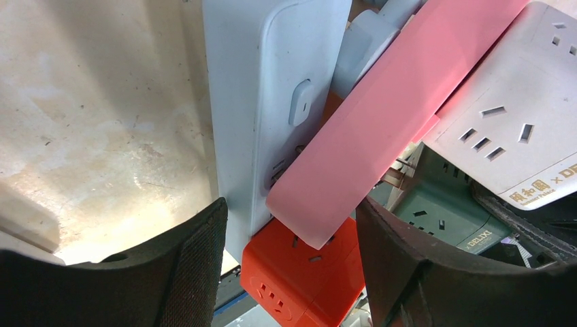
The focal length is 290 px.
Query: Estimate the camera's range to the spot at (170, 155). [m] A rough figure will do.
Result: 0.14 meters
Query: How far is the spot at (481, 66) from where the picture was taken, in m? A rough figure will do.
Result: 0.11 meters
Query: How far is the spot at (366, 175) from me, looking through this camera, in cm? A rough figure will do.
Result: 12 centimeters
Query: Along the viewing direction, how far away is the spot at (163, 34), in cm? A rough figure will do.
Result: 10 centimeters
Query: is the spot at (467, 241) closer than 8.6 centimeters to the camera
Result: no
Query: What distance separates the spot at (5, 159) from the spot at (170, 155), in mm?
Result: 56 millimeters
